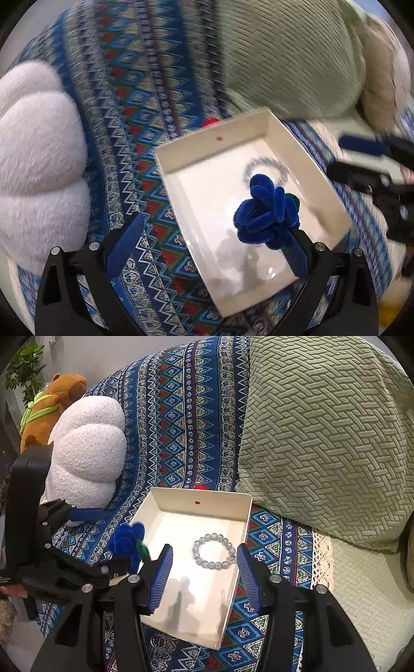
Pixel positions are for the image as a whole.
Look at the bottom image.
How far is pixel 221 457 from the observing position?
0.313 m

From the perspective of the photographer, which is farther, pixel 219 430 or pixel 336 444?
pixel 219 430

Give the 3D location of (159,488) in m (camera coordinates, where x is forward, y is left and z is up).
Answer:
(0.262, 0.079, 0.025)

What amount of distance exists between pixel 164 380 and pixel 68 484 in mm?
289

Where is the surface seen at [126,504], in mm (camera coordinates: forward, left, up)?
(338, 182, 1)

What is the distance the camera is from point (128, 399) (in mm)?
309

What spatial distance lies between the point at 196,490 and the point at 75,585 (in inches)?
7.77

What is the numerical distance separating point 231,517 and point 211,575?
98 millimetres

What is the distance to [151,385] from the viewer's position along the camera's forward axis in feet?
0.919

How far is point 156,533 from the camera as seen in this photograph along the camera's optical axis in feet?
0.880

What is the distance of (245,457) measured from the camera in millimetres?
258

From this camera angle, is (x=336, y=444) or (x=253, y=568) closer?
(x=253, y=568)

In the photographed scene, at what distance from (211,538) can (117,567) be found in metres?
0.150

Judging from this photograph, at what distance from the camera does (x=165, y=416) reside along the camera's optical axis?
1.000 feet

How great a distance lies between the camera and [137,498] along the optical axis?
341mm

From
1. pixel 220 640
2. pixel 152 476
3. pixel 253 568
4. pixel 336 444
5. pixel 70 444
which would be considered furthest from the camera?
pixel 152 476

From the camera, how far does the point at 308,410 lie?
0.462ft
